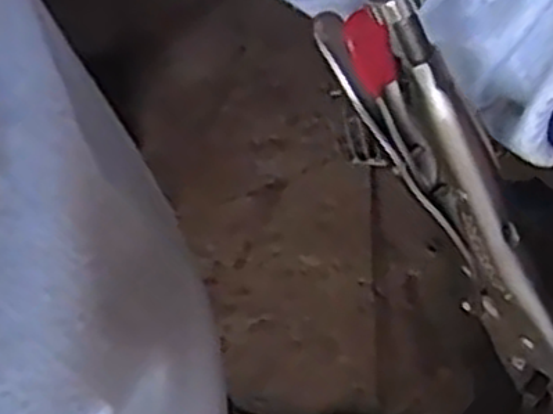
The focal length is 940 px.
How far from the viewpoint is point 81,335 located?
23.5cm

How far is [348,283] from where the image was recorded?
146.9 centimetres

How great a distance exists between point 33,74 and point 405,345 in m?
1.184

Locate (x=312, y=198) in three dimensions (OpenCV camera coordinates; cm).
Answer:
(6.4, -1.4, 159.5)

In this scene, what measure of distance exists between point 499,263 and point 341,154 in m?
1.343

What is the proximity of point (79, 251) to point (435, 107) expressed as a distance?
0.099m

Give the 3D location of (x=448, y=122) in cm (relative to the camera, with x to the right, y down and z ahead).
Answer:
(4.9, -2.4, 26.4)

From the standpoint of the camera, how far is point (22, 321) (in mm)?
230

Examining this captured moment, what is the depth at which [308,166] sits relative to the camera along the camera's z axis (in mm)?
1644

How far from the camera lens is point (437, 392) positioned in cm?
133.1

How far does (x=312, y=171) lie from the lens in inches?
64.28

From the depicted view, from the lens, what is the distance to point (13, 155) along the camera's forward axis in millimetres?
243

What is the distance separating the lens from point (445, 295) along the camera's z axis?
4.691 feet

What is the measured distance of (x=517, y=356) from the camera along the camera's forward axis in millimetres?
338

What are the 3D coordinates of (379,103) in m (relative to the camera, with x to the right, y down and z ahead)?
(0.031, -0.032, 0.287)

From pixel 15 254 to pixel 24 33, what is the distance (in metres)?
0.060

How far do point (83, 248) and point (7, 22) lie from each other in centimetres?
6.1
